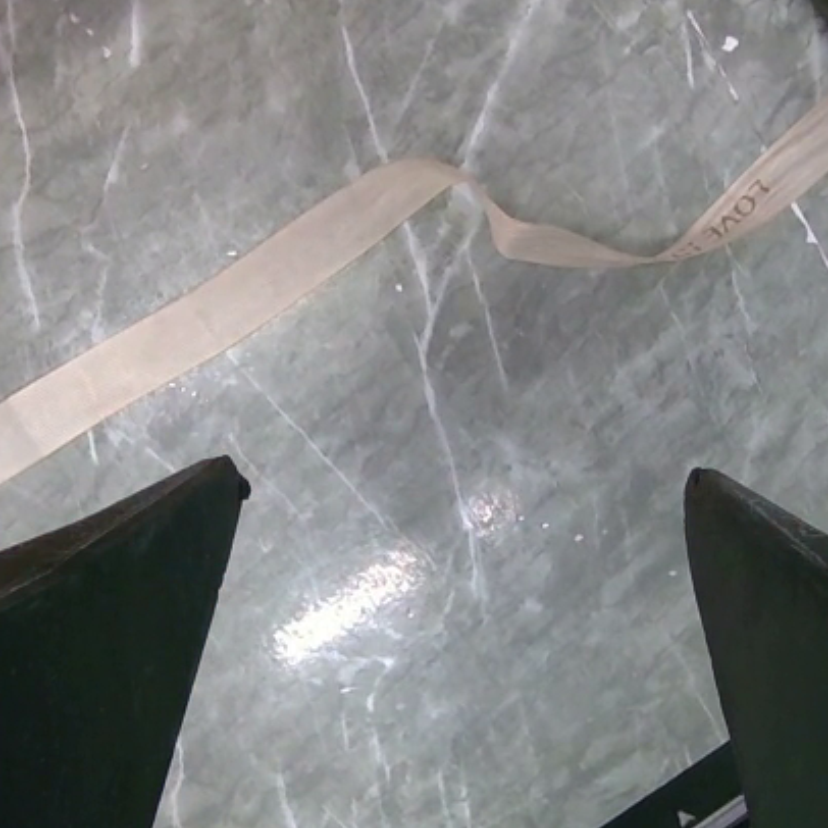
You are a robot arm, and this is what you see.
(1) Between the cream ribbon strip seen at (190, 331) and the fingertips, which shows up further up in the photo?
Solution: The cream ribbon strip seen at (190, 331).
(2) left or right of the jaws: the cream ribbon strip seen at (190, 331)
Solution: Left.
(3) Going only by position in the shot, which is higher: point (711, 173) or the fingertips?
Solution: Point (711, 173).
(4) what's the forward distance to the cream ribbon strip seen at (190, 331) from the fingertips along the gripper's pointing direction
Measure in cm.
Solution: 13 cm.
